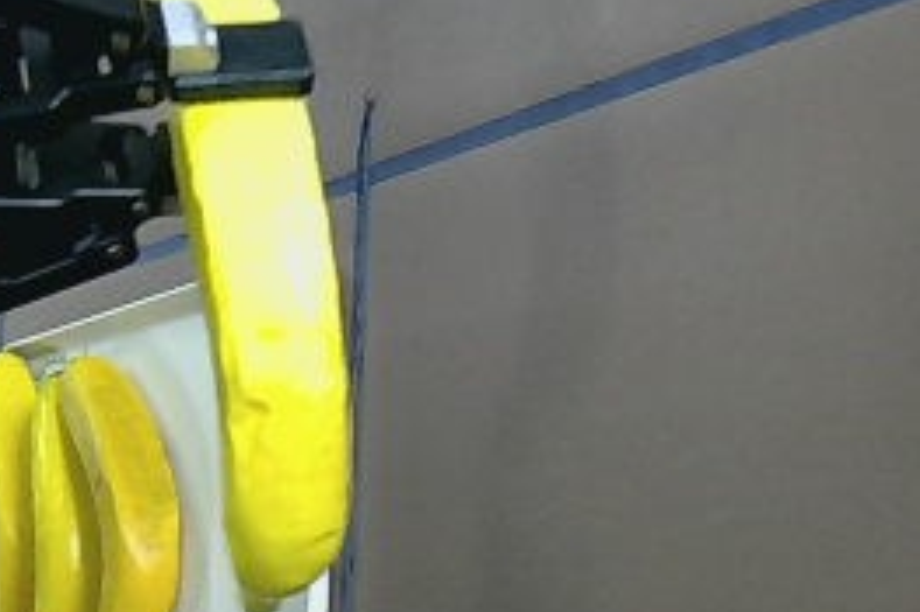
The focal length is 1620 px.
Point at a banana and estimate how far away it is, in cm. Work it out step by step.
Pixel: (106, 417)
Edges: (94, 524), (181, 515)
Span in pixels = √((181 - 94)² + (524 - 515)²) = 87 px
Real span ≈ 4.5 cm
Depth = focal length × real span / span in pixels = 1620 × 4.5 / 87 = 83.8 cm
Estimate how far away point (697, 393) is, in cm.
57.3
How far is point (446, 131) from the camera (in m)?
0.711
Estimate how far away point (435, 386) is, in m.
0.693
